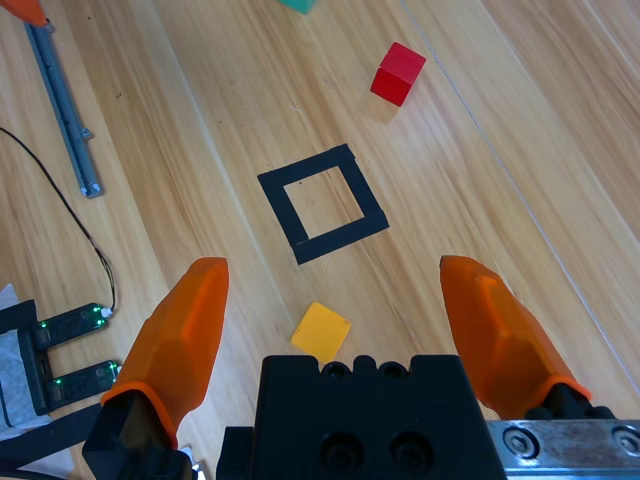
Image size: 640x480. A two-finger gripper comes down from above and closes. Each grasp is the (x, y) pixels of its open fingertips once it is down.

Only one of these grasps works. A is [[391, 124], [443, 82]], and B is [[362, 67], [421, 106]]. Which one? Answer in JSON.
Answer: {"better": "B", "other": "slips"}

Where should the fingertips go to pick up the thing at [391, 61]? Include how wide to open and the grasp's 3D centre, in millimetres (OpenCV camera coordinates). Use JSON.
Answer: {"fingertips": [[370, 69], [418, 94]], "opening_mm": 62, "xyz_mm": [84, -187, 438]}

